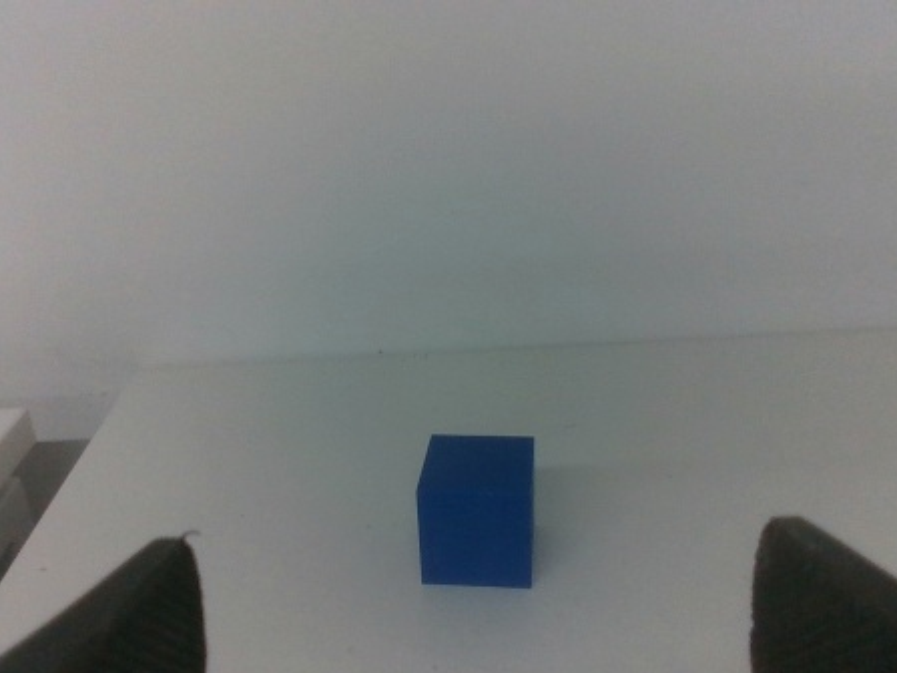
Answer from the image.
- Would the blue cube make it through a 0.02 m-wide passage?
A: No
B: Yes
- A: No
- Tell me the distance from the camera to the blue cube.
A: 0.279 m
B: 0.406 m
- B: 0.406 m
